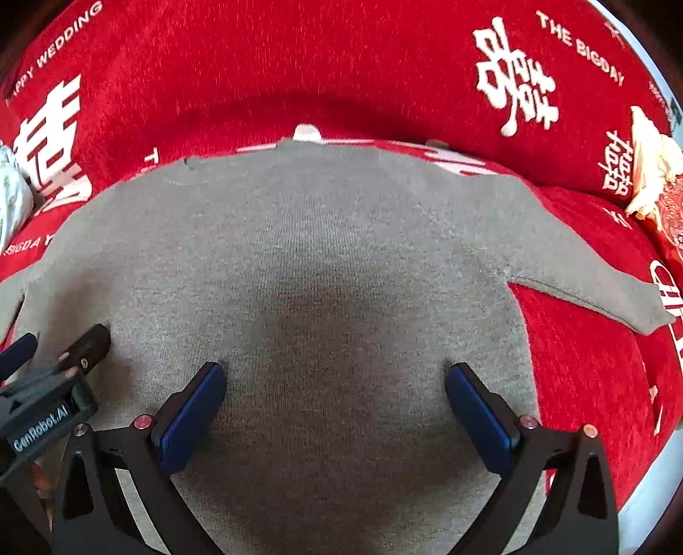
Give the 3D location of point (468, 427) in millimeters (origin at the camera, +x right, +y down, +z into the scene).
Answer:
(51, 51, 81)

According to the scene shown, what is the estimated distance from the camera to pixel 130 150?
27.8cm

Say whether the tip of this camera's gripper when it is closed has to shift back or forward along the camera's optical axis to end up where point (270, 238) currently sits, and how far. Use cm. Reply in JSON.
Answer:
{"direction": "forward", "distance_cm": 3.0}

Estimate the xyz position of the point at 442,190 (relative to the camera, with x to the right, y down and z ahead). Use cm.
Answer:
(9.3, -8.8, 20.2)

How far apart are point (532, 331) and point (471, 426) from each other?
0.282 ft

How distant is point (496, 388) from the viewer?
102mm

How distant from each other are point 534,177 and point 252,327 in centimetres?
49.3

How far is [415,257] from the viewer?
0.489 ft

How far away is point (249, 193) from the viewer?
19.5 centimetres

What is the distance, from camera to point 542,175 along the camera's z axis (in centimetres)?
31.8

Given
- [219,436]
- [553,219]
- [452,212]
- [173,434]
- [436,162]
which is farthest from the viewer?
[436,162]

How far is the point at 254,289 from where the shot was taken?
5.29 inches

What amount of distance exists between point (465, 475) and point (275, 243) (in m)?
0.160

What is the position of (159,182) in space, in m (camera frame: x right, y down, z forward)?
(-0.195, -0.121, 0.226)

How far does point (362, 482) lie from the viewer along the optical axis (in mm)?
83

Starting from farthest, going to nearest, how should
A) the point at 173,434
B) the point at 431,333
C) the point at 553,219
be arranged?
the point at 553,219 > the point at 431,333 > the point at 173,434

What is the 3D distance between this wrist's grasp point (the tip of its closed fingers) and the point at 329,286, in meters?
0.040

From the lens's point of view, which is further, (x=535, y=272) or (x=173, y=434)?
(x=535, y=272)

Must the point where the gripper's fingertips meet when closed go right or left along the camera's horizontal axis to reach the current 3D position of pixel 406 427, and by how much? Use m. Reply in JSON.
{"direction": "right", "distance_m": 0.028}

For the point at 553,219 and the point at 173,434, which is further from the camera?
the point at 553,219

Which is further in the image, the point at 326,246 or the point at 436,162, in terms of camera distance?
the point at 436,162

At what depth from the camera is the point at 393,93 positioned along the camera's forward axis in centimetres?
24.2

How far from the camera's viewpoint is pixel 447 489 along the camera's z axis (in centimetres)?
7.9

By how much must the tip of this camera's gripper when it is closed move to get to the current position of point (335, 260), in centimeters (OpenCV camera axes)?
(-0.1, -5.4, 1.8)

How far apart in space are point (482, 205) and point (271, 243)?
0.170 metres

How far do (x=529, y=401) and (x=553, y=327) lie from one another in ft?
0.219

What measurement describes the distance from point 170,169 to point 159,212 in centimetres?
10.5
